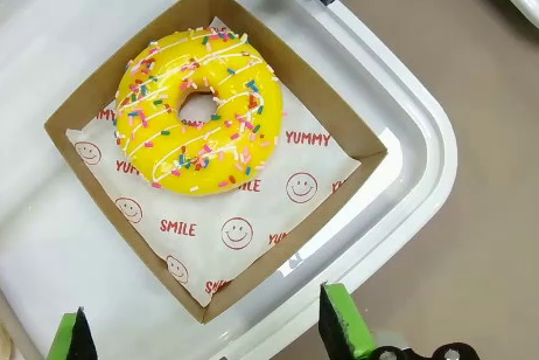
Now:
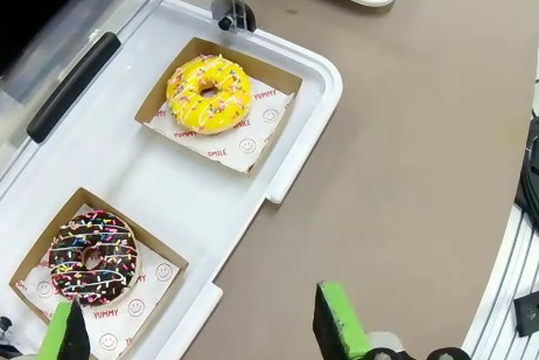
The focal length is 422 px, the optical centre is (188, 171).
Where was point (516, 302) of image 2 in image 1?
out of view
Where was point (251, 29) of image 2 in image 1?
out of view
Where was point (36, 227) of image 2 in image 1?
out of view
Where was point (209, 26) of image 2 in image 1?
out of view
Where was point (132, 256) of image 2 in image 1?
out of view
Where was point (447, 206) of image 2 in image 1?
out of view
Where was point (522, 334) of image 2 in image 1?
out of view
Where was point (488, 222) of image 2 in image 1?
out of view
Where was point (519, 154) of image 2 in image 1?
out of view
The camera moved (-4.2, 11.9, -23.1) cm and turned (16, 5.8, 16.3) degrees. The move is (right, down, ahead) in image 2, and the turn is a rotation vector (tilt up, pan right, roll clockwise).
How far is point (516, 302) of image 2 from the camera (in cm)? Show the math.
In image 1: out of view, so can't triangulate
Depth by eye ~ 46.1 cm
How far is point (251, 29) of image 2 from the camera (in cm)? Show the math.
In image 1: out of view, so can't triangulate
Depth by eye ~ 47.7 cm
